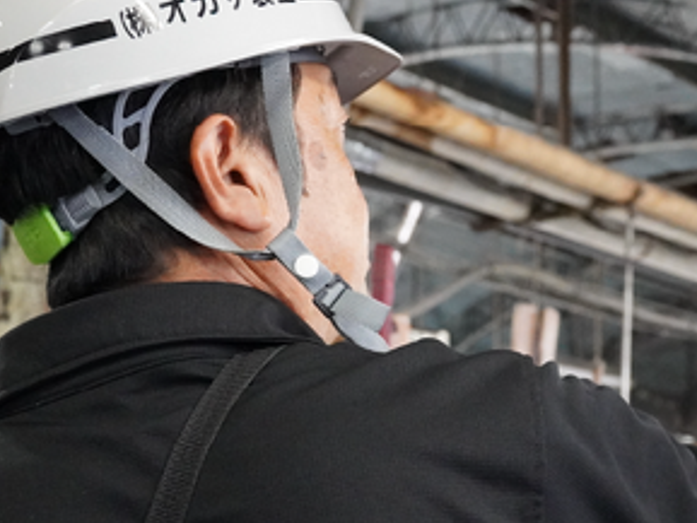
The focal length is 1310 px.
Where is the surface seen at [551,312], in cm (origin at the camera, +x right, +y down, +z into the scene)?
(86, 21, 549)

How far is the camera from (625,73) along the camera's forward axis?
12.3 m

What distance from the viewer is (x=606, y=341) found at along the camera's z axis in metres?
19.8

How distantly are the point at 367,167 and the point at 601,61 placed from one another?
7231 millimetres

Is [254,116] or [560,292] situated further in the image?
[560,292]

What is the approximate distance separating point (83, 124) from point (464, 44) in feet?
32.7

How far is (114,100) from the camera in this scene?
1149 millimetres

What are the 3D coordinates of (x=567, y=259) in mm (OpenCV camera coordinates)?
(2888, -34, 17042)

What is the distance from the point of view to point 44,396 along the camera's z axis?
1063 millimetres

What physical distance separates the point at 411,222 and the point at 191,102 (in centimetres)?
810

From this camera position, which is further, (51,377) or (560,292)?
(560,292)

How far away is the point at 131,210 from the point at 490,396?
1.24 feet

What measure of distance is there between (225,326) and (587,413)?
0.29m

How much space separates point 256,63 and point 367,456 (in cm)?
42

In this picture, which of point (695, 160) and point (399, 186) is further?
point (695, 160)

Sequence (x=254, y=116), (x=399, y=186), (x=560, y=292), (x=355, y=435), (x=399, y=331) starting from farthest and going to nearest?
(x=560, y=292) > (x=399, y=186) > (x=399, y=331) > (x=254, y=116) > (x=355, y=435)

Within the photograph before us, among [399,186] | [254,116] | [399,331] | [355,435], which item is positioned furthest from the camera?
[399,186]

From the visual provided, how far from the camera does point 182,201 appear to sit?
3.59 ft

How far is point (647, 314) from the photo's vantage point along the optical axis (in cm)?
1541

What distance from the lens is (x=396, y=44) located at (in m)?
11.4

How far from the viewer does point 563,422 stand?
91cm

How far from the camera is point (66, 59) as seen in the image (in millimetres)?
1155

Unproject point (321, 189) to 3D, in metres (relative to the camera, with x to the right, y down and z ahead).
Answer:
(-0.02, -0.06, 1.17)
